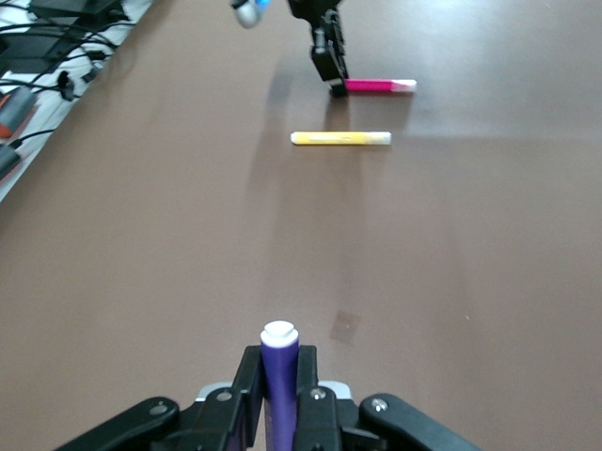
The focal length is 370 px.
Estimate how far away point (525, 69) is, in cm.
58.5
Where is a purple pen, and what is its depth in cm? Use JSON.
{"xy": [279, 371], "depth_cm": 14.5}
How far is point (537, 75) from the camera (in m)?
0.57
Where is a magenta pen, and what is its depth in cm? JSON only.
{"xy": [378, 86], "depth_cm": 57.1}
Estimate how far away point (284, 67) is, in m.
0.64
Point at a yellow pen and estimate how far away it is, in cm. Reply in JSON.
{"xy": [340, 138], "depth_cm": 50.3}
